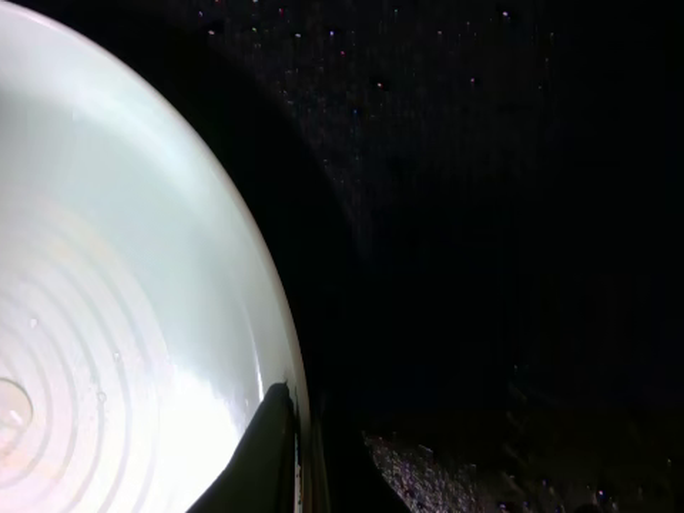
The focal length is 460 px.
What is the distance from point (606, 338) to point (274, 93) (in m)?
0.082

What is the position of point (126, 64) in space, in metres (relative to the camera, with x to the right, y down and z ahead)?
(-0.048, -0.043, 0.098)

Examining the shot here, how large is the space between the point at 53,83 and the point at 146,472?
0.292 feet

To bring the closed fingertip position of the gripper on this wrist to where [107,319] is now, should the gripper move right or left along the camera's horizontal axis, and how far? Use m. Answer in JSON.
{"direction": "left", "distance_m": 0.043}

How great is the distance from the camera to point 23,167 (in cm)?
9.8

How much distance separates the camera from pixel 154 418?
0.326 ft

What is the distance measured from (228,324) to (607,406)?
0.249 ft

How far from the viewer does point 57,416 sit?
0.102 meters

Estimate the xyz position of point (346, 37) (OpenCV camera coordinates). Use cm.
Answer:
(0.1, -4.4, 9.4)

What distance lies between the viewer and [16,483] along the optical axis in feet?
0.347

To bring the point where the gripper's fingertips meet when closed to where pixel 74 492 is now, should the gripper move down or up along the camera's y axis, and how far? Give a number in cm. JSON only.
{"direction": "down", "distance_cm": 2.2}

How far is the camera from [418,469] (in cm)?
9.9

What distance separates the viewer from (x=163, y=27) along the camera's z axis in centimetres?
9.7

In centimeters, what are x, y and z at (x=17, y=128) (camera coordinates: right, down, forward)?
(-7.4, -2.9, 9.8)

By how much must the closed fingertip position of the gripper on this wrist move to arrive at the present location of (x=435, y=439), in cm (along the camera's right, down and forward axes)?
(2.9, 0.3, 0.4)

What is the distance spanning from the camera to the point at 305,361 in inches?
3.90

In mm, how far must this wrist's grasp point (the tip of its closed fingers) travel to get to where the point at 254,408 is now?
9

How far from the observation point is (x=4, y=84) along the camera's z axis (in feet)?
0.315

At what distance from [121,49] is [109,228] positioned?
0.040 metres

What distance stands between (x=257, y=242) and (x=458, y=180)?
4.2cm

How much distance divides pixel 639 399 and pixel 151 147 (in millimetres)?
108

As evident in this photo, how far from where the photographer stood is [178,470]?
100 millimetres
